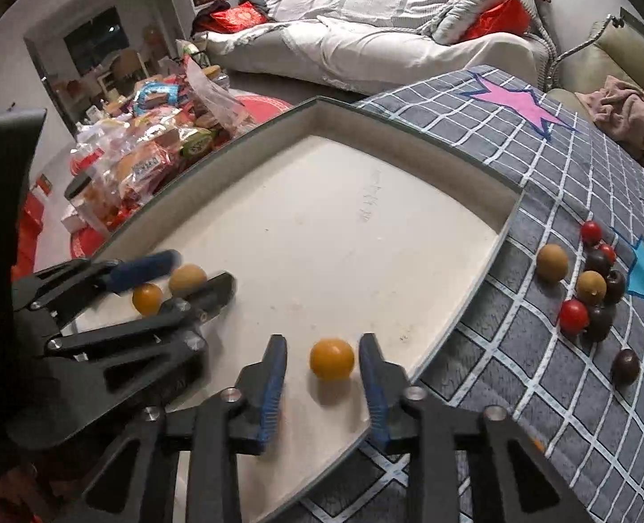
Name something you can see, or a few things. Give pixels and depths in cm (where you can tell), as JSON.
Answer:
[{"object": "shallow white tray", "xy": [328, 219], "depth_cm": 19.2}, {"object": "orange fruit", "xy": [332, 359], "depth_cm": 12.1}, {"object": "grey checked blanket", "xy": [529, 393], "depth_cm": 11.3}, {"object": "tan-brown round fruit", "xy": [187, 280]}]

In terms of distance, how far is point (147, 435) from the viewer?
0.173 feet

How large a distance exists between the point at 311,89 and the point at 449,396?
5.801 feet

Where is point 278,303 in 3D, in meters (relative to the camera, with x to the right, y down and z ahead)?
(-0.026, 0.025, 0.160)

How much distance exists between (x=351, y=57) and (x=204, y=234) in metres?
1.244

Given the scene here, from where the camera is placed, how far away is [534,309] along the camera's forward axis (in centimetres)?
13.9

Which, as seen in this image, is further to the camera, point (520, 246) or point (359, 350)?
point (520, 246)

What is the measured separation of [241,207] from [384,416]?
0.607 ft

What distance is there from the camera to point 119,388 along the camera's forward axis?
63 millimetres

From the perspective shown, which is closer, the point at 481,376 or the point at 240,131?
the point at 481,376

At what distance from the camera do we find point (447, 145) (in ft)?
0.609

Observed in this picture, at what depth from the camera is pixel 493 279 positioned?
156 mm

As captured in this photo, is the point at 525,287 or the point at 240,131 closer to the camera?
the point at 525,287

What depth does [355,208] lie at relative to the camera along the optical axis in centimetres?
19.5

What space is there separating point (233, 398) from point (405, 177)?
0.200 m

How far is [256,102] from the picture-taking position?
30.92 inches

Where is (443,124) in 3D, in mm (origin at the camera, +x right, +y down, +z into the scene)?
(138, -157, 262)

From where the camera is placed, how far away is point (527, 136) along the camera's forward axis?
0.825 feet
